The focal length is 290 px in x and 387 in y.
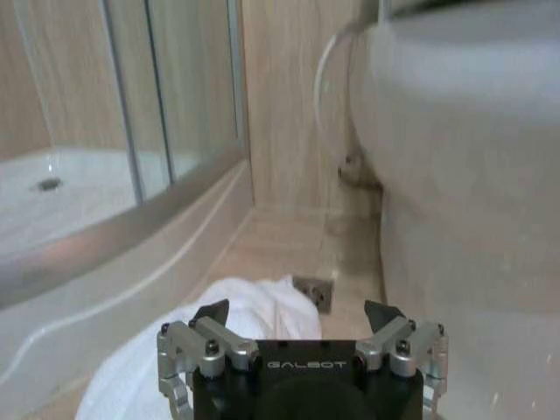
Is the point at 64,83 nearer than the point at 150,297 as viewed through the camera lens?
No

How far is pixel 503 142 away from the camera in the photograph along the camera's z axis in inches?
9.12

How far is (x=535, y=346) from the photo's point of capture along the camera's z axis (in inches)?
13.24

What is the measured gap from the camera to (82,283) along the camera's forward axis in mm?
486

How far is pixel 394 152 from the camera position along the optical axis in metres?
0.385

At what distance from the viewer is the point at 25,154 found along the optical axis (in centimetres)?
108.6

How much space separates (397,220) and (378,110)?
0.196 meters

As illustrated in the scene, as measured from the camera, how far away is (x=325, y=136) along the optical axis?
0.923m

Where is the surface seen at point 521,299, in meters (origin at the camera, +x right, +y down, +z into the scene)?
(0.265, 0.073, 0.319)

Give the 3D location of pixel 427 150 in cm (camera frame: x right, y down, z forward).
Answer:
(15.2, -5.1, 30.5)

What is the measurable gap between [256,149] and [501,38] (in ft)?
2.690

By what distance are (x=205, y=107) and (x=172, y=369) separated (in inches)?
27.86

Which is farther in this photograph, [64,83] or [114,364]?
[64,83]

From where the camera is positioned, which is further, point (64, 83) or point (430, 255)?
point (64, 83)

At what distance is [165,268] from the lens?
61.0 centimetres

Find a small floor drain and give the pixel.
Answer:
[315,291]

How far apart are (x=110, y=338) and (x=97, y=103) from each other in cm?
83.3

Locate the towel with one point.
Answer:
[236,328]

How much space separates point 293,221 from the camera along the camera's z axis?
3.073 ft
